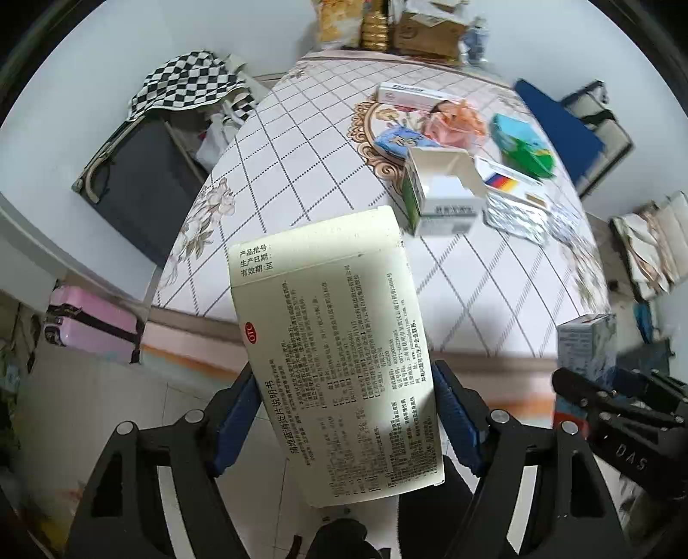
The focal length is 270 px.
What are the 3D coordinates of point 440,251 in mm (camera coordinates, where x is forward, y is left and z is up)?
(301, -113, 51)

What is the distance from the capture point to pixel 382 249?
0.095 metres

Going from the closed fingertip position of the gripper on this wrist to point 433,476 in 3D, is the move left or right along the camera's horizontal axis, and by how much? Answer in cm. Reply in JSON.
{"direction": "right", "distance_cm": 4.1}

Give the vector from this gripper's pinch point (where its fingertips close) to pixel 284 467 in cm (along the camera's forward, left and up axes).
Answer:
(66.6, 22.2, -58.9)

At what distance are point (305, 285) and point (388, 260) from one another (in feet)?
0.102

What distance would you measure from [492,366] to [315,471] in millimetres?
231

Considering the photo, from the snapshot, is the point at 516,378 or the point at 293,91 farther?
the point at 293,91

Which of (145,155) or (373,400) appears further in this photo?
(145,155)

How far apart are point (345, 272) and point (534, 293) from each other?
0.304 meters

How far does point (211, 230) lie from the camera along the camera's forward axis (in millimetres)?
323

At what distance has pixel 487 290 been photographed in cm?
28.3

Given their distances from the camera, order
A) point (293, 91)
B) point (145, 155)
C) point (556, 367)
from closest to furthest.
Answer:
1. point (556, 367)
2. point (293, 91)
3. point (145, 155)

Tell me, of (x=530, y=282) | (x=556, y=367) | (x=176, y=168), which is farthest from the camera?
(x=176, y=168)

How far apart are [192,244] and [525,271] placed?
0.446 meters

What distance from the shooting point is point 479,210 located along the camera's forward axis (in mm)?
263

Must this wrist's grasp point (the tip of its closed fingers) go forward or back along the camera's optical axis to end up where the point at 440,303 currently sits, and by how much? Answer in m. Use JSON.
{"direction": "forward", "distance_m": 0.149}

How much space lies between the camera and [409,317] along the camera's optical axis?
96mm

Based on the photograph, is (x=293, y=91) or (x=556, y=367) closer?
(x=556, y=367)

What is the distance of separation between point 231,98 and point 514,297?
1.052 metres

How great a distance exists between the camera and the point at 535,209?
0.326m

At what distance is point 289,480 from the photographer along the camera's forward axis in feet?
2.550

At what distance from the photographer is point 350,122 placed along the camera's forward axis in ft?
1.290

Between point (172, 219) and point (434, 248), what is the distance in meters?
1.038

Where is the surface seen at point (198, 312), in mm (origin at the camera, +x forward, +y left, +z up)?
(285, 178, -22)

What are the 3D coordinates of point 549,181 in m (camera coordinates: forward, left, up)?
(0.352, -0.376, 0.208)

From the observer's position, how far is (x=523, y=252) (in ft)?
0.982

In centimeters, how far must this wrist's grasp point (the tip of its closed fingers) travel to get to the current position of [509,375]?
22.3
